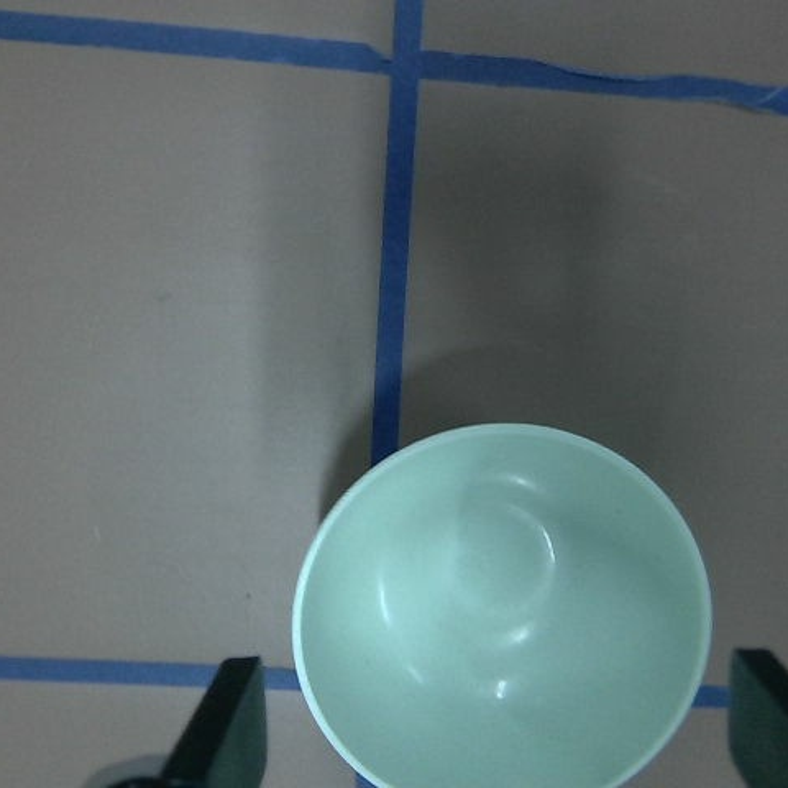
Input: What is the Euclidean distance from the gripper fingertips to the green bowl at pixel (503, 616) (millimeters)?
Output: 140 millimeters.
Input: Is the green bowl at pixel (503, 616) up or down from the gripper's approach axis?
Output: Down.
